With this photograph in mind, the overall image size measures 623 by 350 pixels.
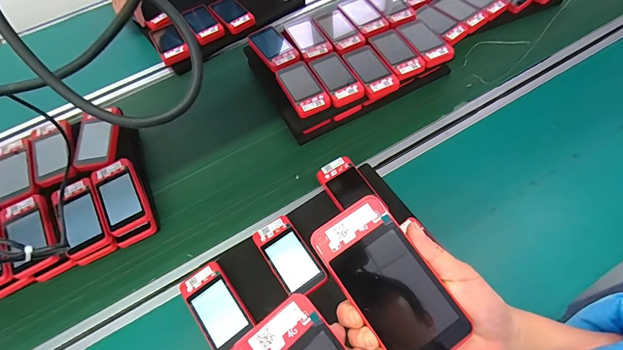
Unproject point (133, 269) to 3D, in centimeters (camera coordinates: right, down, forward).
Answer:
(-29.0, 15.4, 53.9)

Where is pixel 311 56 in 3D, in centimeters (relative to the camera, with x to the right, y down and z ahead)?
(0.0, -22.4, 62.5)

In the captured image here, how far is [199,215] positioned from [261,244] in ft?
0.556

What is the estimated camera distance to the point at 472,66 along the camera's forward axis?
0.655 metres

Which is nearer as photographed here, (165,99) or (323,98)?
(323,98)

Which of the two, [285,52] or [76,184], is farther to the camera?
[285,52]

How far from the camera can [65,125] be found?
23.08 inches

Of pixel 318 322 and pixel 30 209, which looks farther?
pixel 30 209

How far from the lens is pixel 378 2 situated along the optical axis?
2.298 feet

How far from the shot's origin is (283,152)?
65.5 cm

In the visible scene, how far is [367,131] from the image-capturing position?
2.123 feet

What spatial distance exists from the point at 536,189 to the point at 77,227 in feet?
3.680

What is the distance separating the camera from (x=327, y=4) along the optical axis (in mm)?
749

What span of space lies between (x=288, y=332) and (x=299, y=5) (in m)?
0.755

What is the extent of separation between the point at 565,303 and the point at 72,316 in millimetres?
1353

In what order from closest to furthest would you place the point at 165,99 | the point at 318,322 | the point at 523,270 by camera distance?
1. the point at 318,322
2. the point at 165,99
3. the point at 523,270

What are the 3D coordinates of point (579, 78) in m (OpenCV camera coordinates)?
(0.743, -0.268, 0.915)

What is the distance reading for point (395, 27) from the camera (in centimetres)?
64.9

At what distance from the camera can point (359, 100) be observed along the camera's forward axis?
597 mm

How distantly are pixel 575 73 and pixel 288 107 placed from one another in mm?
794

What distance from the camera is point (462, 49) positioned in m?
0.676

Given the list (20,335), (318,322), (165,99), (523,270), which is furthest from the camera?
(523,270)

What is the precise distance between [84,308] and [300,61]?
1.812 ft
